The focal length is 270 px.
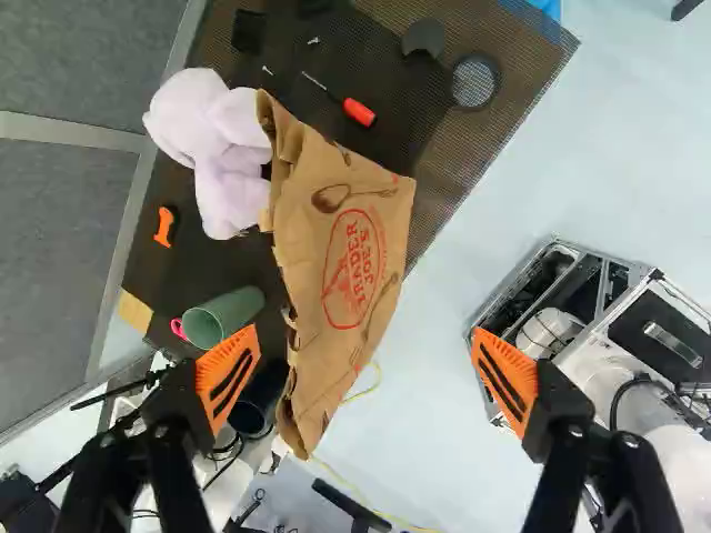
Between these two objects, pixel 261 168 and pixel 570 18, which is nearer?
pixel 261 168

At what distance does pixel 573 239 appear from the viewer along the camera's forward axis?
105.8cm

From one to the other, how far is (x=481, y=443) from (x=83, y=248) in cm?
181.4

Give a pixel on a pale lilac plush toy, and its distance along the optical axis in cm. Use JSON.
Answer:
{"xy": [217, 150], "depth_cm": 41.7}

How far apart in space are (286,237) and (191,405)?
0.597 ft

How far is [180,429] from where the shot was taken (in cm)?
10.6

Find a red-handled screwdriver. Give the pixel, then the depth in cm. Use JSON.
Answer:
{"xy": [358, 111], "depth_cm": 48.0}

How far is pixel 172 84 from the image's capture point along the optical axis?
0.361 metres

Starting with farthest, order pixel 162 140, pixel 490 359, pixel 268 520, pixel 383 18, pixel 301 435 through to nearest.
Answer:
pixel 268 520 > pixel 383 18 > pixel 162 140 > pixel 301 435 > pixel 490 359

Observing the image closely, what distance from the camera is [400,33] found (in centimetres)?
45.0

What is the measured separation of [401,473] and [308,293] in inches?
71.01

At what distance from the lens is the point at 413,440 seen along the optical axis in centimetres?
152.0

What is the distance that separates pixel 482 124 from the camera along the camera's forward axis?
0.467 metres

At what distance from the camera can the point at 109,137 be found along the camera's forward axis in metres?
0.504

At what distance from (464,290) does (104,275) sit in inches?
49.65

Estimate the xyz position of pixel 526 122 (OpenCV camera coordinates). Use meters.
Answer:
(0.604, -0.577, 0.982)

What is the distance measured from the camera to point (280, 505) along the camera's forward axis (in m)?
1.938

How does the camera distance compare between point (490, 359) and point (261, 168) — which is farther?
point (261, 168)

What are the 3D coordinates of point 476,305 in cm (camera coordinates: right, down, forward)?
(51.2, 13.6, 122.2)
